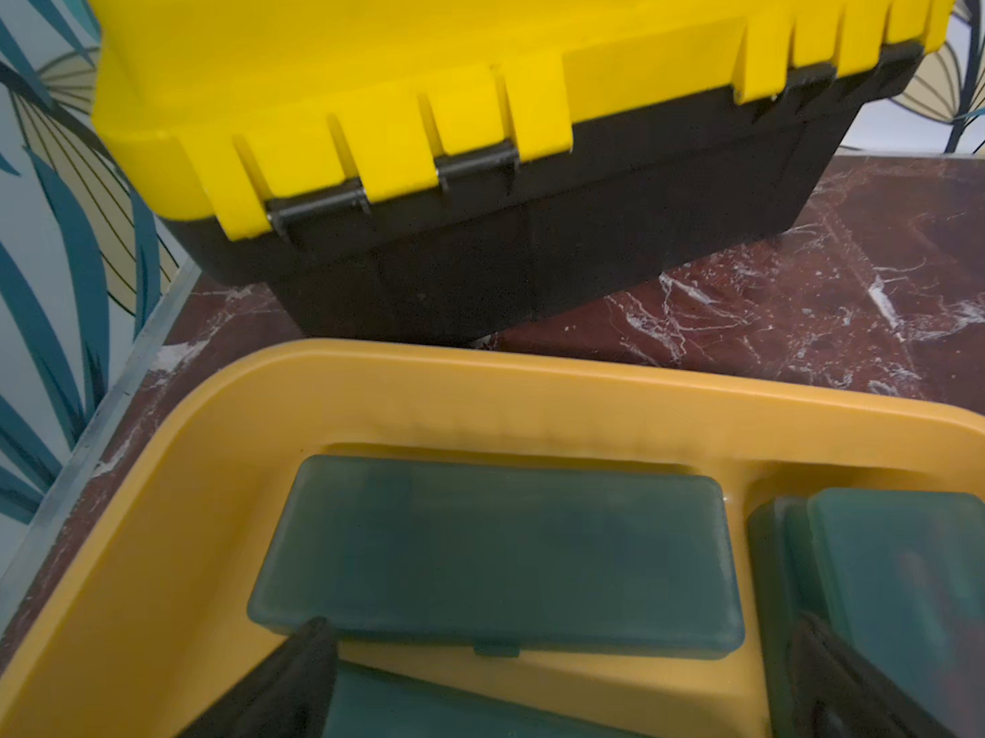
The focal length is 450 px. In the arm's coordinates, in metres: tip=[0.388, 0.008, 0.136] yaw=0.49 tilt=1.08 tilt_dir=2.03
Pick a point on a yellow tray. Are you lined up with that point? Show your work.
Yellow tray: pixel (544, 386)
Where the gripper would land, going straight down: (542, 673)
Offset right in the image ≈ -0.003 m
Offset up in the image ≈ 0.094 m
Image right, in the arm's axes = (cos(yaw), sin(yaw)) = (cos(0.49), sin(0.49)) = (0.882, 0.471)
Image up, in the arm's axes = (-sin(yaw), cos(yaw)) = (-0.471, 0.882)
Move = offset right · image right + offset up · image up = -0.003 · (0.882, 0.471) + 0.094 · (-0.471, 0.882) = (-0.047, 0.081) m
Target = tip + move = (0.388, 0.008) + (-0.047, 0.081) = (0.341, 0.089) m
Length of the move = √((-0.047)² + 0.081²) = 0.094 m
Lined up (within 0.02 m)? 0.094 ≥ 0.02, so no
